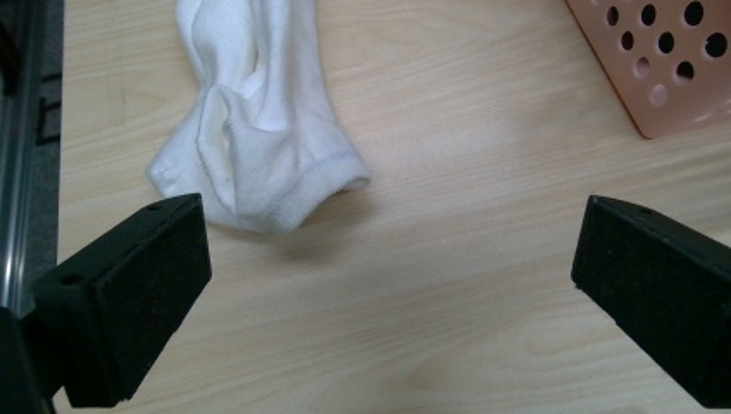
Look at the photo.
How far does the white sock at (254,130) lie from the point of view of this shot in cm? Reply in plain English.
The depth of the white sock at (254,130) is 15.8 cm.
Estimate how far the surface at (262,54) lies from the white sock at (254,130) in the physical scene. Answer in cm. Reply in plain English.
The real-world distance between the white sock at (254,130) and the surface at (262,54) is approximately 4.7 cm.
please estimate depth for the surface at (509,62)
Answer in cm. Reply in plain English.
The estimated depth of the surface at (509,62) from the camera is 20.0 cm.
What's the depth to the surface at (28,30) in cm? Reply in plain English.
Seen from the camera, the surface at (28,30) lies at a depth of 106.8 cm.
Which of the surface at (602,297) and the surface at (443,194) is at the front, depth-wise? Reply in plain English.
Between the surface at (602,297) and the surface at (443,194), the one that comes first in depth is the surface at (602,297).
Is the surface at (645,116) less than 7.4 cm away from where the picture was taken?
No.
In three-dimensional space, how far apart are the surface at (602,297) and the surface at (28,30) in cm? Reply in plain English.
The surface at (602,297) and the surface at (28,30) sit about 151.0 cm from each other.
